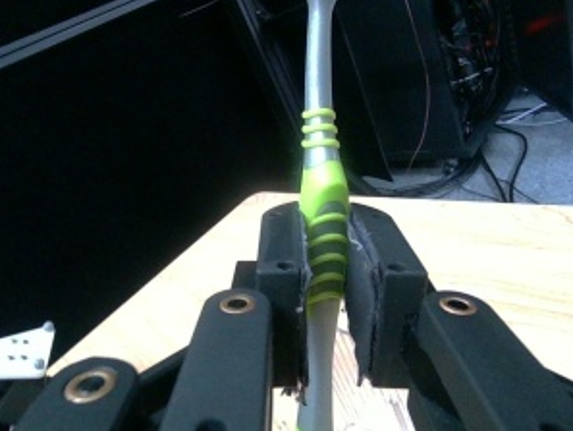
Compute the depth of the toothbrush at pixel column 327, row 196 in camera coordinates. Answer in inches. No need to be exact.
4 in

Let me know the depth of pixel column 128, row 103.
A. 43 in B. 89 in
A. 43 in

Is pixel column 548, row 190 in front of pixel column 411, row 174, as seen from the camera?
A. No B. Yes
B. Yes

